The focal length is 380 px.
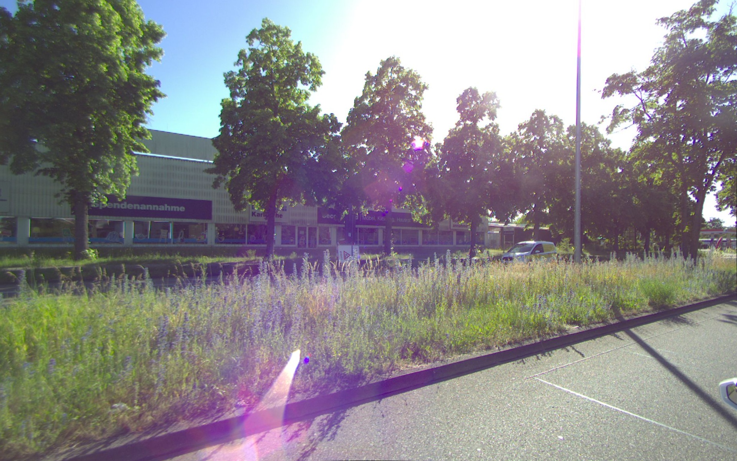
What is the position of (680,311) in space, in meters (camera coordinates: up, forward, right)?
(-1.54, 7.70, 6.30)

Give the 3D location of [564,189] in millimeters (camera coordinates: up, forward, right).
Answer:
(4565, 40813, 20853)

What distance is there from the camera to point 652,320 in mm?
6766

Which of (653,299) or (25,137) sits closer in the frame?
(653,299)

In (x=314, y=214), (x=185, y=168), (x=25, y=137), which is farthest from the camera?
(x=314, y=214)

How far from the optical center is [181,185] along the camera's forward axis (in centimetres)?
2959

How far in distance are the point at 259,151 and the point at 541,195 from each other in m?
27.6

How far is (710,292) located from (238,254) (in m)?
22.7

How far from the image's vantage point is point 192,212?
30.1 metres

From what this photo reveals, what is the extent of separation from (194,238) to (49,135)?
1454 centimetres

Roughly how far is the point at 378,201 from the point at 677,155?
18.9m

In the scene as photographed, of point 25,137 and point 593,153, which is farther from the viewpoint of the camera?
point 593,153

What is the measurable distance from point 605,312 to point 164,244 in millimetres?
27744

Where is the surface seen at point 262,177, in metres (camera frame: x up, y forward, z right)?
(3.56, 25.17, -7.27)

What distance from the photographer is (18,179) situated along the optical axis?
79.3ft

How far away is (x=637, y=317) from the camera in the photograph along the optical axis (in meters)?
6.86

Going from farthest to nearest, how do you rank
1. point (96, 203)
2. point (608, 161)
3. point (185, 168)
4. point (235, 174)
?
point (608, 161) > point (185, 168) > point (96, 203) > point (235, 174)

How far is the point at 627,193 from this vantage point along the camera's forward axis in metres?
52.0

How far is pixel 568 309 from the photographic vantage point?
255 inches

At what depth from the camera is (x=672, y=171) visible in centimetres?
1630

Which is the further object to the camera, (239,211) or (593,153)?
(593,153)

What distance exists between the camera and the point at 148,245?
25.9 meters

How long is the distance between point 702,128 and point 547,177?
974 inches
